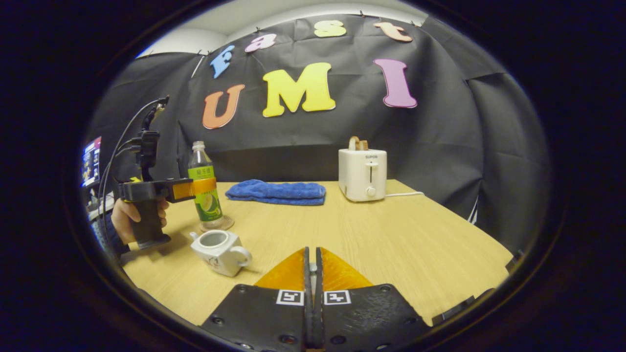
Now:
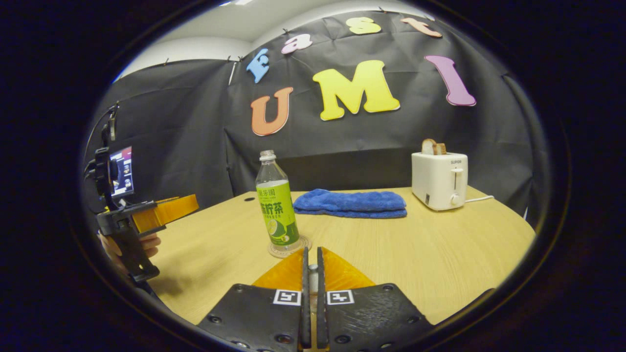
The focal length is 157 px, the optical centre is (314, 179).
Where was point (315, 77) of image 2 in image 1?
[265, 76]
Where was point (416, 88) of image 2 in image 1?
[355, 90]
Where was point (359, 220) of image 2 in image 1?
[279, 206]
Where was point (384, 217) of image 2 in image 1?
[301, 204]
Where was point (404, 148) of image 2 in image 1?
[333, 144]
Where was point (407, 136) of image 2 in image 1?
[337, 133]
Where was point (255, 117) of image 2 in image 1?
[206, 110]
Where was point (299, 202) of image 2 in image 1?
[232, 189]
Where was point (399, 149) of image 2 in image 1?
[330, 146]
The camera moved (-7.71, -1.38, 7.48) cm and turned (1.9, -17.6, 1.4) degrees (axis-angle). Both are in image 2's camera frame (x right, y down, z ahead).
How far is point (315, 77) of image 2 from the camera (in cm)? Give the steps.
In image 1: (265, 76)
Lens distortion: too large to triangulate
Depth by eye ≈ 69.0 cm
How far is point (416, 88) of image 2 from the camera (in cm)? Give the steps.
In image 1: (355, 90)
Lens distortion: too large to triangulate
Depth by eye ≈ 44.6 cm
